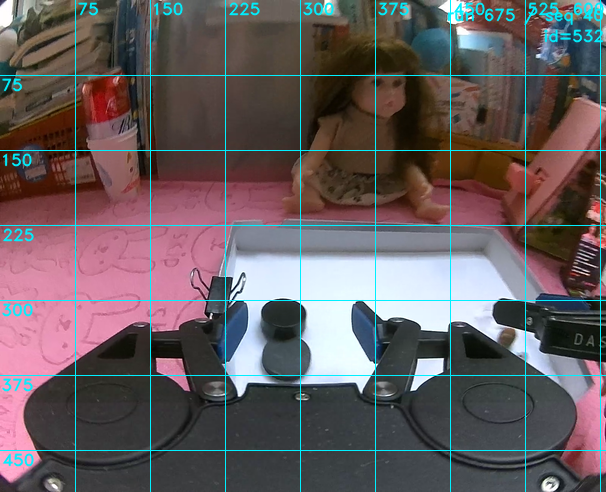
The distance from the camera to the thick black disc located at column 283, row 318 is 19.5 centimeters.
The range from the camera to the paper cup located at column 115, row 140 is 28.6 centimeters.
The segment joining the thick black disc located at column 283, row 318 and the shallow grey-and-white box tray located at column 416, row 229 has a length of 16.9 centimeters.
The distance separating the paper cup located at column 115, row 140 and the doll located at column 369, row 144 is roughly 32.6 centimeters.
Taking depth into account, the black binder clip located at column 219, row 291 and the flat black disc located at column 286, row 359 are 6.4 centimeters apart.
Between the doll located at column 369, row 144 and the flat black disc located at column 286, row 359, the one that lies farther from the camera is the doll.
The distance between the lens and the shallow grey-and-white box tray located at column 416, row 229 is 27.7 centimeters.
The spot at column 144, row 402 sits 4.9 centimeters from the camera.
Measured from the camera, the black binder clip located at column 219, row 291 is 18.4 centimeters away.
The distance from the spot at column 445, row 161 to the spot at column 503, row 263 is 23.5 centimeters.
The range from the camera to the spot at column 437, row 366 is 17.8 centimeters.
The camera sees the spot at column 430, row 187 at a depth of 32.5 centimeters.
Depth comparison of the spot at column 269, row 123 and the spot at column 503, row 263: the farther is the spot at column 269, row 123.
